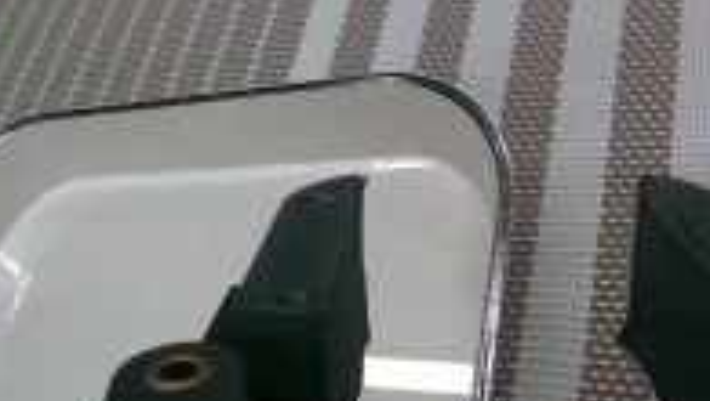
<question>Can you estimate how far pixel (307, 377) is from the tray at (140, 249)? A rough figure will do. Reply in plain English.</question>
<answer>From the tray at (140, 249) to pixel (307, 377) it is 124 millimeters.</answer>
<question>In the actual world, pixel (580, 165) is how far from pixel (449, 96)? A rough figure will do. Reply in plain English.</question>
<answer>Taking depth into account, pixel (580, 165) and pixel (449, 96) are 27 millimeters apart.</answer>
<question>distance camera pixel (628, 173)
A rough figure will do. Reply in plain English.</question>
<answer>From the lens, pixel (628, 173) is about 138 millimeters away.</answer>
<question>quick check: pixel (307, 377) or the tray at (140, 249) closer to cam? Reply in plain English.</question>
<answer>Of the two, pixel (307, 377) and the tray at (140, 249), the one nearest the camera is pixel (307, 377).</answer>
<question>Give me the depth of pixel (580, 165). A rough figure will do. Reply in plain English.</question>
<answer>Along the camera's viewing axis, pixel (580, 165) is 143 millimeters out.</answer>
